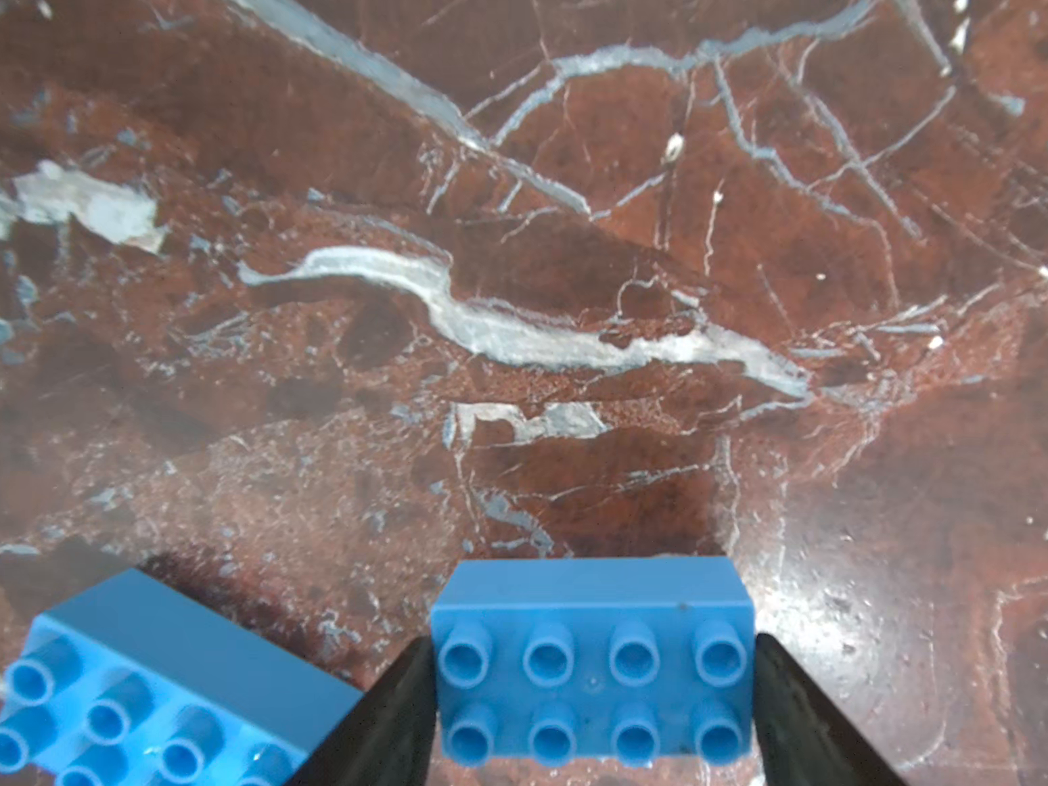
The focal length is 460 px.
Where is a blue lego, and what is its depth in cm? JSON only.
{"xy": [592, 655], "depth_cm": 8.7}
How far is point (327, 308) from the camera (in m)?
0.101
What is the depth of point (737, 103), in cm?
9.3
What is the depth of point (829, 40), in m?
0.091
